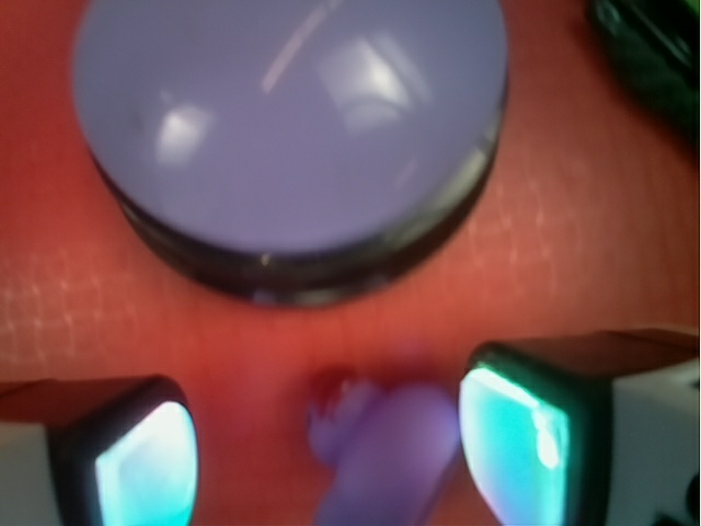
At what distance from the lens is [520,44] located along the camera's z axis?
3.52 inches

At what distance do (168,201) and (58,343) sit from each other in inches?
2.01

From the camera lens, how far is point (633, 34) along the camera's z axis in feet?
0.263

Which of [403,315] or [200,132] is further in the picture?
[403,315]

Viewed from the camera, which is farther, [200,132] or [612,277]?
[612,277]

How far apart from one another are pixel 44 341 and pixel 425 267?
0.088 meters

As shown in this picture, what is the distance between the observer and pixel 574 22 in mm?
90

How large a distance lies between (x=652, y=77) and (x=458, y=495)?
11.2 cm

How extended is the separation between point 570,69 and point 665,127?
0.105 ft

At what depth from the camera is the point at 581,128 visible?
3.43 inches

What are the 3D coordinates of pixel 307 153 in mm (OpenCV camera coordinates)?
(-4, -18, 55)

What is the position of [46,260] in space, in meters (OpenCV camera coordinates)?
(-0.066, -0.002, 0.079)

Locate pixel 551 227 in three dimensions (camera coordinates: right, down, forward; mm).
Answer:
(52, -10, 83)

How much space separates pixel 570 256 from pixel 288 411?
74 mm

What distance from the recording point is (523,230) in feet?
0.273

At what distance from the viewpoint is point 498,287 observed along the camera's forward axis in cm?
8.1

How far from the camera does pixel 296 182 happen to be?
0.055m

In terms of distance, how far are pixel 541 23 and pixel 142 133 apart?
10.3 cm

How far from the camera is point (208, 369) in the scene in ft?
0.254

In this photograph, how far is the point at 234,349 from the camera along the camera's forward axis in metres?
0.078
